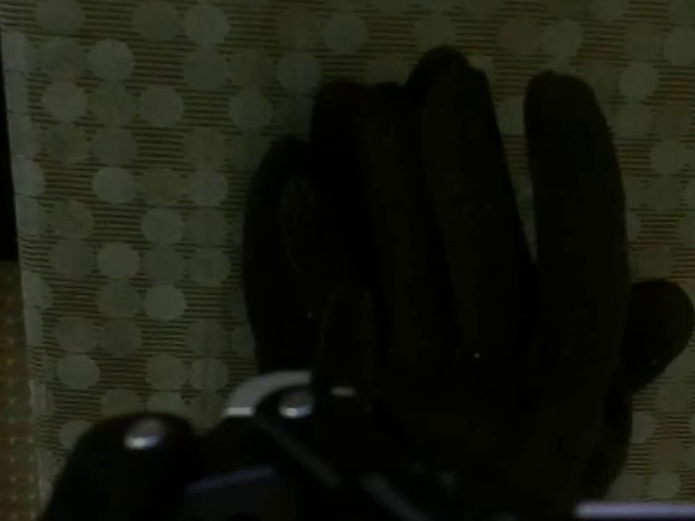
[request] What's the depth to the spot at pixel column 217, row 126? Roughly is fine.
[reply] Maybe 0.29 m.
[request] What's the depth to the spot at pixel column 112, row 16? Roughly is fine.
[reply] Maybe 0.28 m.
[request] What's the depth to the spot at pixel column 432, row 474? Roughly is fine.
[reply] Maybe 0.09 m.
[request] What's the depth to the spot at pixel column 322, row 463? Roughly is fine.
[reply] Maybe 0.10 m.
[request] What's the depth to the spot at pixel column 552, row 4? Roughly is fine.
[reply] Maybe 0.28 m.
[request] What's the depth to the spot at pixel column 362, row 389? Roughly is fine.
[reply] Maybe 0.13 m.
